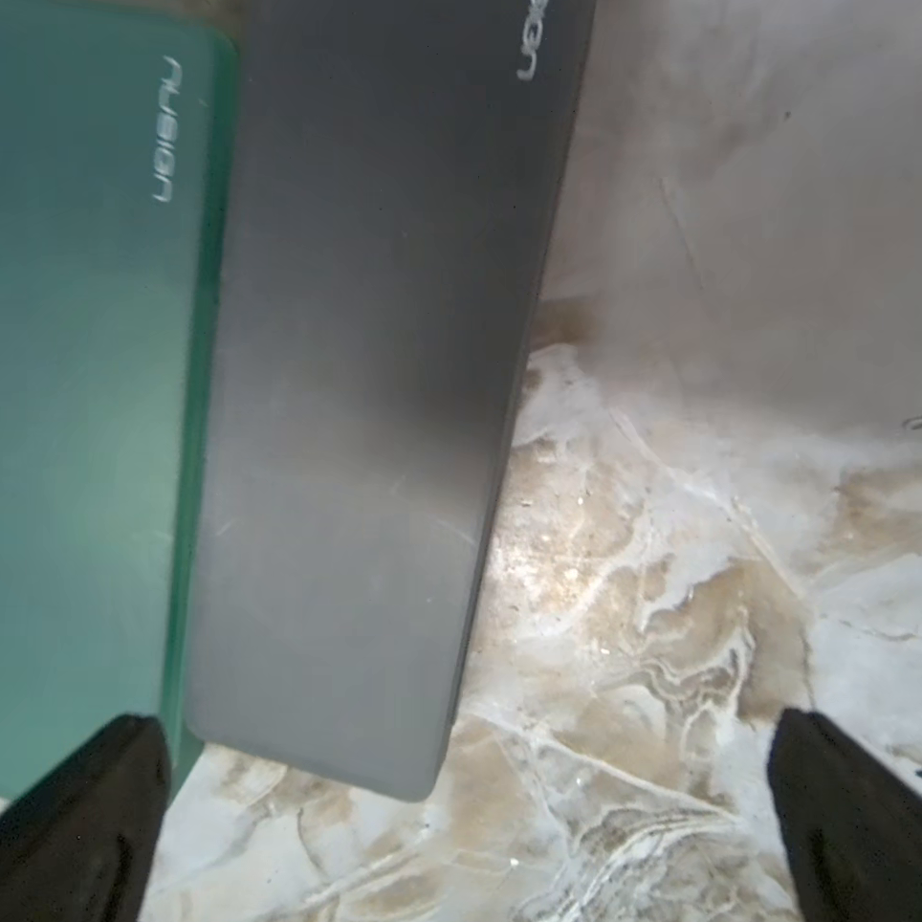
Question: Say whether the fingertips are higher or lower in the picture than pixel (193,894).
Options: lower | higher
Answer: higher

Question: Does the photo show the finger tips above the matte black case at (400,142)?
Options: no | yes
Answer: no

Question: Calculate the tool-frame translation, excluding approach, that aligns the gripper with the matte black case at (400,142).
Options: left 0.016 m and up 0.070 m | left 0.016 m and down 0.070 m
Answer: left 0.016 m and up 0.070 m

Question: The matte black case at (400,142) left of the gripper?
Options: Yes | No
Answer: Yes

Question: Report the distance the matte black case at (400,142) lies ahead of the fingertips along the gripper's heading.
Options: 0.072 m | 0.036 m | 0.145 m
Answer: 0.072 m

